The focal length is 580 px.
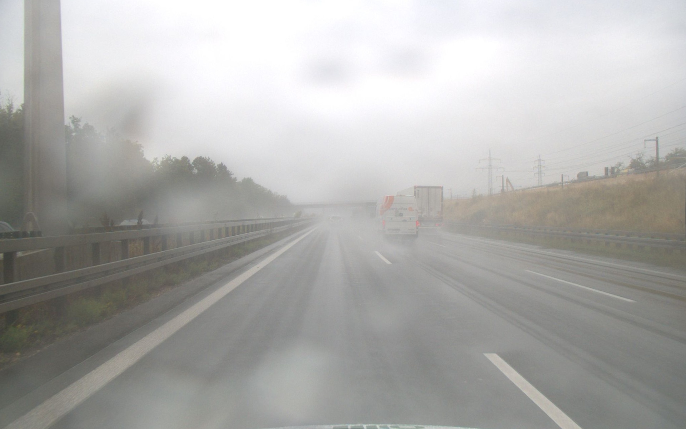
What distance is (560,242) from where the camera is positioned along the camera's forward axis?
1248 inches

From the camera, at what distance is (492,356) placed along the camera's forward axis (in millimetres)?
6277

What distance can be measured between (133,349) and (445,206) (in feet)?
149

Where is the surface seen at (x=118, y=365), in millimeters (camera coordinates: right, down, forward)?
(-2311, 1476, 5800)

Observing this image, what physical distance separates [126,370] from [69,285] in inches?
121

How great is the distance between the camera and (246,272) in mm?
14786

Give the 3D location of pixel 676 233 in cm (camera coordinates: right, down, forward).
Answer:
(1531, 98, 2695)

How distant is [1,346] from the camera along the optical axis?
6.38 metres

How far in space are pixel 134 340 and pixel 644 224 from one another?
29.7m

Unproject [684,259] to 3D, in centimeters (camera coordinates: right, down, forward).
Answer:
(1180, 162, 2029)

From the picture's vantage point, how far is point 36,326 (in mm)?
7223

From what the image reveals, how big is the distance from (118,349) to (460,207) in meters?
45.7

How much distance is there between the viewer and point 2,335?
22.2 ft

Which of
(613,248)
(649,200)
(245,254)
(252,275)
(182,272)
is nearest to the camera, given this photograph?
(182,272)

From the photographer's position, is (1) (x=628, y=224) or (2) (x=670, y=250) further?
(1) (x=628, y=224)

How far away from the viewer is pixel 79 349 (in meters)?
10.5

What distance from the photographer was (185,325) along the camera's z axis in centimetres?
785

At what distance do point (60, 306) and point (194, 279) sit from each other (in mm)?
5544

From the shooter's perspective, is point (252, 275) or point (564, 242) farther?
point (564, 242)

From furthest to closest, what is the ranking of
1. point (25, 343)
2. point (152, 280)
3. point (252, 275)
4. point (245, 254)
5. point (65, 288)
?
point (245, 254) → point (252, 275) → point (152, 280) → point (65, 288) → point (25, 343)

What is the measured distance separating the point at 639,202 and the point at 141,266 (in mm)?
32191

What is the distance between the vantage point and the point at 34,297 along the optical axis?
695 cm

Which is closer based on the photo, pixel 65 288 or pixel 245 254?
pixel 65 288
